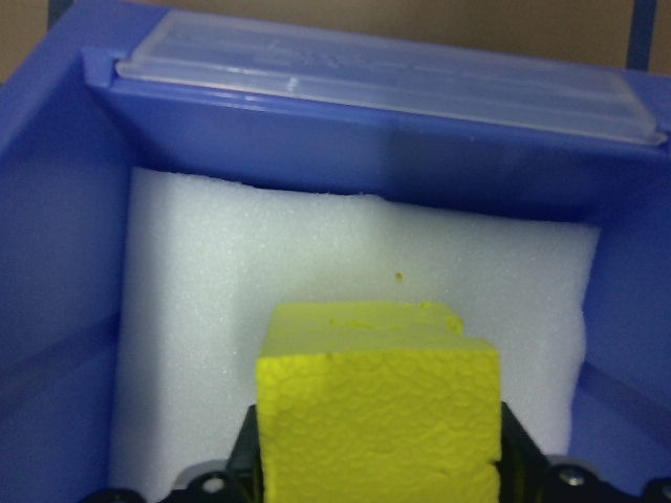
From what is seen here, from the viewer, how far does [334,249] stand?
196 millimetres

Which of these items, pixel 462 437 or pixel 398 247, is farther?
pixel 398 247

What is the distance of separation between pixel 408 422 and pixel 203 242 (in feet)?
0.371

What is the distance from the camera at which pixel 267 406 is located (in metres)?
0.117

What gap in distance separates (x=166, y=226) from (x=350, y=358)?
10.9 centimetres

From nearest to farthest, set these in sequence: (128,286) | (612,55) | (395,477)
(395,477)
(128,286)
(612,55)

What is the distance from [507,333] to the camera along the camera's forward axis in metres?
0.200

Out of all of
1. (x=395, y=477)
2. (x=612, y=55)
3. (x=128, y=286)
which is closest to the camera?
(x=395, y=477)

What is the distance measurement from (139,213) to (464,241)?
0.129 metres

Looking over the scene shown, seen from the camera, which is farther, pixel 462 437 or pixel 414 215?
pixel 414 215

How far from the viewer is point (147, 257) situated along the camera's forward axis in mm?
190

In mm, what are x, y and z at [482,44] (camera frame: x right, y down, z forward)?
(74, -108, 252)

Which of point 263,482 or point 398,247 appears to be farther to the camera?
point 398,247

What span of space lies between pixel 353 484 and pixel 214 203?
0.120 m

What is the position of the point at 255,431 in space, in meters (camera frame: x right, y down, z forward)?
(-0.022, 0.048, 0.129)

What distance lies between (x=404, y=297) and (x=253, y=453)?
0.317 ft

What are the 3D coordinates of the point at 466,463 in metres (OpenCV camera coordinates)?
(0.031, 0.052, 0.119)

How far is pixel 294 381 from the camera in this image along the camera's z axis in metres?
0.117

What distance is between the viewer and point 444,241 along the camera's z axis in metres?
0.198

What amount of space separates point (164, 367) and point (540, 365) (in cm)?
15.4

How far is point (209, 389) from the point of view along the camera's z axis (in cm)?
19.5

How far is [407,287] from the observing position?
19.8 centimetres

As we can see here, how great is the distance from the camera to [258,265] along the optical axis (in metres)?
0.193
